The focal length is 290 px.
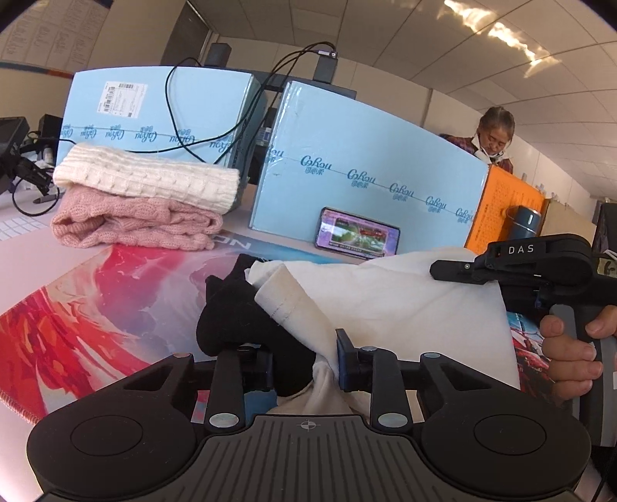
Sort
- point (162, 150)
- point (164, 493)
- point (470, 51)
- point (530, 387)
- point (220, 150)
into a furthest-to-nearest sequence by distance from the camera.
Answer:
1. point (470, 51)
2. point (220, 150)
3. point (162, 150)
4. point (530, 387)
5. point (164, 493)

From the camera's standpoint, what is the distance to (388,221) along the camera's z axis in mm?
525

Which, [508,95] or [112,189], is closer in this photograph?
[112,189]

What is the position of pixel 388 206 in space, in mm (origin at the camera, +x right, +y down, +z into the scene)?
(144, -111, 513)

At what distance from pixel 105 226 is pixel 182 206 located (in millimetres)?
98

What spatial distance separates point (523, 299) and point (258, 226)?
0.416 metres

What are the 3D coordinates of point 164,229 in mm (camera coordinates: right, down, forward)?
(-170, -43, 302)

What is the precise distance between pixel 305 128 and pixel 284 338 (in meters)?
0.416

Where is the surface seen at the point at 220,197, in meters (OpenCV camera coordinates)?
(-0.103, -0.079, 0.313)

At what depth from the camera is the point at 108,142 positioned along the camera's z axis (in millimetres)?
437

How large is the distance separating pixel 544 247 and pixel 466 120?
4574 millimetres

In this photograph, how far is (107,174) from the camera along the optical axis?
23.8 centimetres

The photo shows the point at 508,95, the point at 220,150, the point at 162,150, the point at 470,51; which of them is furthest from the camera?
the point at 508,95

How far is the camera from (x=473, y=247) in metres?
0.584

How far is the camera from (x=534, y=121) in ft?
8.694

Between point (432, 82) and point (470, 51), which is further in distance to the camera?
point (432, 82)

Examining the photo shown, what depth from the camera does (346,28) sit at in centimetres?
243.2

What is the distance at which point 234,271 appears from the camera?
0.900 ft

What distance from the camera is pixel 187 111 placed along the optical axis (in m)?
0.421

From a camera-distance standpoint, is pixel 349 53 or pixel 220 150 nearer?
pixel 220 150

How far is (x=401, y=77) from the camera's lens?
340.3 cm

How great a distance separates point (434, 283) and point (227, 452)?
0.634ft

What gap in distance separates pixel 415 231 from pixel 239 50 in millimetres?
4260
